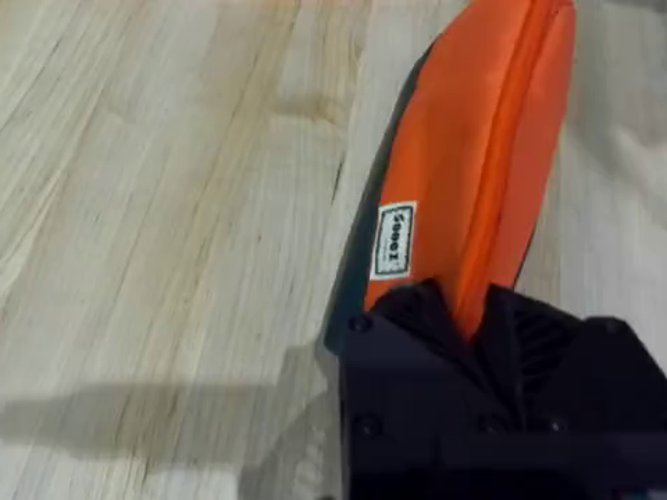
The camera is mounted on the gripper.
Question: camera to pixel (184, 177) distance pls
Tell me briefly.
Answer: It's about 27.0 centimetres away.

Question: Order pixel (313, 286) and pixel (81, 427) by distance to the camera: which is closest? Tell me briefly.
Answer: Pixel (81, 427), by the look of it.

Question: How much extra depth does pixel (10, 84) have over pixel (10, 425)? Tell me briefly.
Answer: It's 5.8 centimetres deeper.

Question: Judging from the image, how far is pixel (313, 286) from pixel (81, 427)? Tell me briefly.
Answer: Straight line: 12.2 centimetres.

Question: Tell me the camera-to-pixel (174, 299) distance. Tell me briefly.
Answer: The camera is 24.6 centimetres from pixel (174, 299).

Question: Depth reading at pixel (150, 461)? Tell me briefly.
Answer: Around 21.8 centimetres.

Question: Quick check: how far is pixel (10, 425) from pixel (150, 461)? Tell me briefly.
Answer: Best guess: 6.1 centimetres.

